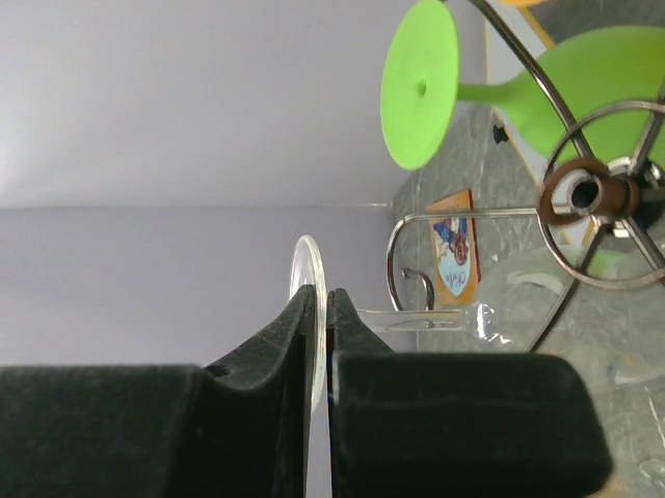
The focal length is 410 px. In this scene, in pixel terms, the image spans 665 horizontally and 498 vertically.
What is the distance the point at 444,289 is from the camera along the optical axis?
2.582 feet

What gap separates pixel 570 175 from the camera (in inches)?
4.72

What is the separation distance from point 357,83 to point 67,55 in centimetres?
38.8

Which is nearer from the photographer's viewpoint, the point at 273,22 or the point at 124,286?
the point at 273,22

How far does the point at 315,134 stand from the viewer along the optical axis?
731 millimetres

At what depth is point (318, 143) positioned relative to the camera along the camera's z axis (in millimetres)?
762

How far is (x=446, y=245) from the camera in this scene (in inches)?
30.49

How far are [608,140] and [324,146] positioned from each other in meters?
0.612

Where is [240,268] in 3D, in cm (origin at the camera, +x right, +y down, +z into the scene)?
(-21.9, 4.9, 89.9)

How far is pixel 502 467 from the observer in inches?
1.14

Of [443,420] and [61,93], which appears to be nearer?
[443,420]

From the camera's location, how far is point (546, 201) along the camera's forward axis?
118 mm

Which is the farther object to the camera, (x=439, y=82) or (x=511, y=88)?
(x=511, y=88)

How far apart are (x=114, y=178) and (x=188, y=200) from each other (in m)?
0.157

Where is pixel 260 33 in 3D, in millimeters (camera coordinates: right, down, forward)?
(-102, -270, 515)

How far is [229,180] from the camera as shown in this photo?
838 millimetres

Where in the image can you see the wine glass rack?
(587, 192)

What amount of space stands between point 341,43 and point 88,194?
0.591m
